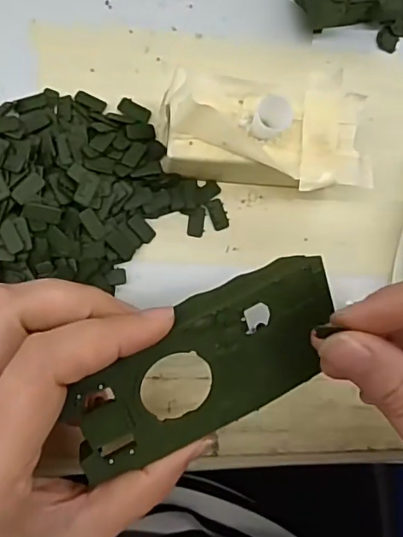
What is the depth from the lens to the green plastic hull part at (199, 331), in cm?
18.5
